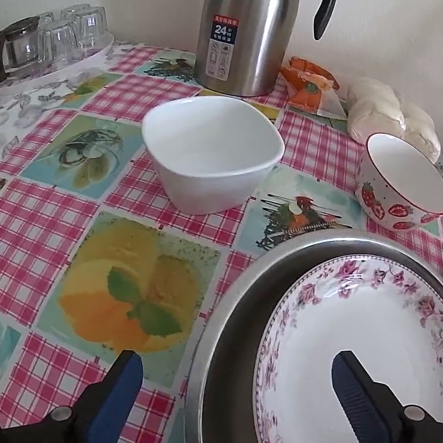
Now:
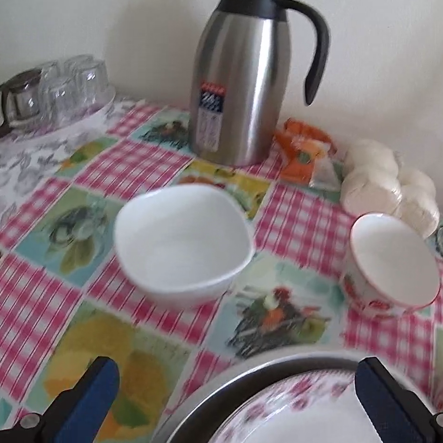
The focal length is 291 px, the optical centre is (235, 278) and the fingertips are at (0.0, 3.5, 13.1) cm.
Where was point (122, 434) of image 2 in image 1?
[152, 345]
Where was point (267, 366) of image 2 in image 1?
[312, 246]
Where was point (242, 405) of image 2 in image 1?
[295, 284]
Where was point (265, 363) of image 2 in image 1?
[310, 243]
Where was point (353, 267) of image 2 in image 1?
[371, 175]
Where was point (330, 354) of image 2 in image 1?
[369, 240]
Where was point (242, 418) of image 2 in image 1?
[295, 300]
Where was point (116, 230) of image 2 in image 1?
[143, 133]
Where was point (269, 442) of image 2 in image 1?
[319, 331]
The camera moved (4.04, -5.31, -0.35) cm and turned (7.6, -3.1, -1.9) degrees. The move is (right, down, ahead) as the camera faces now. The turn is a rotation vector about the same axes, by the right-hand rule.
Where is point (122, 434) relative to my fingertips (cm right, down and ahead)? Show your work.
Match in image 1: (152, 345)
Lens distortion: too large to triangulate
Depth by eye: about 19.6 cm
Right of the camera: about -9.0 cm
Down from the camera: about 12.5 cm
From the fingertips = (right, down, depth) - fingertips = (-9.0, 12.5, 19.6) - (0.0, 3.5, 13.1) = (-9.0, 9.0, 6.5) cm
Between the fingers? no
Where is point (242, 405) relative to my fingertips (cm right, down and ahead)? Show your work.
Match in image 1: (295, 284)
Lens distortion: too large to triangulate
Depth by eye: about 16.6 cm
Right of the camera: about 0.5 cm
Down from the camera: about 7.8 cm
From the fingertips = (right, down, depth) - fingertips = (0.5, 7.8, 16.6) - (0.0, 3.5, 13.1) = (0.5, 4.3, 3.5) cm
Between the fingers? no
